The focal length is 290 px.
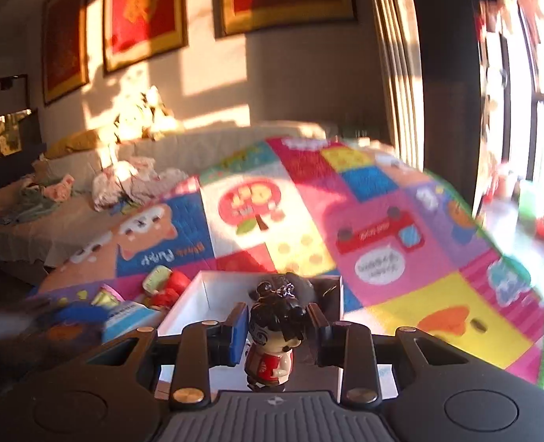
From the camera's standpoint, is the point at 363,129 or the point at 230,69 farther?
the point at 230,69

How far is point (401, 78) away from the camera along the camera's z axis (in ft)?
2.778

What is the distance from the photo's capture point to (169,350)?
3.23 inches

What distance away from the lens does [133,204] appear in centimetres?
119.9

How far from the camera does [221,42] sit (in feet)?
4.451

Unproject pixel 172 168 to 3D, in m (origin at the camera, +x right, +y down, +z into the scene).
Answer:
(-0.444, -0.240, 1.255)

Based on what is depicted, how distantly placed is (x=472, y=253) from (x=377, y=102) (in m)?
1.019

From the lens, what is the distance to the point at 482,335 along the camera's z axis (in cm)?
30.7

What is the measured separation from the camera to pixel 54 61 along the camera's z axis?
1.666 metres

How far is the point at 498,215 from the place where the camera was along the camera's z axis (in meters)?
2.061

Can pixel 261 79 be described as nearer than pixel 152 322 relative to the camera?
No

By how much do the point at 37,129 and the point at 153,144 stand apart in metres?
1.670

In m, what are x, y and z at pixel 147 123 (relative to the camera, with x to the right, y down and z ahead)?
(-0.719, -0.576, 1.534)

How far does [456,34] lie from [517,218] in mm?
2047

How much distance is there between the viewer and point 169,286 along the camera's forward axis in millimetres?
415

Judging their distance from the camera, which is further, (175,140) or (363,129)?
(175,140)

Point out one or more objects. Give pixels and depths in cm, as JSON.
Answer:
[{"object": "bright patchwork mat", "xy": [389, 226], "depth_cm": 50.5}, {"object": "small doll", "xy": [274, 338], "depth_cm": 12.8}, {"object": "sofa", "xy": [74, 195], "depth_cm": 157.8}, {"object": "white open box", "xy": [208, 293], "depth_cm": 40.5}]

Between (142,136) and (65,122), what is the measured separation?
1.054 m
